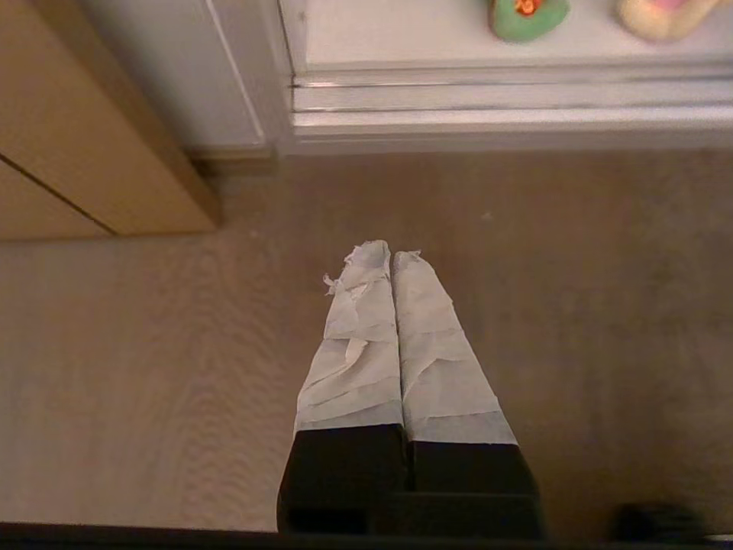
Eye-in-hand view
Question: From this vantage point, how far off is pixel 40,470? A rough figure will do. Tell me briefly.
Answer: About 639 mm from the camera.

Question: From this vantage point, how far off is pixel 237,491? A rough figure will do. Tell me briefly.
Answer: About 639 mm from the camera.

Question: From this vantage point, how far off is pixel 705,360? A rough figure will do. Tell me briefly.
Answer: About 696 mm from the camera.

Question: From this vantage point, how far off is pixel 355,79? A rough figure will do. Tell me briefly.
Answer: About 713 mm from the camera.

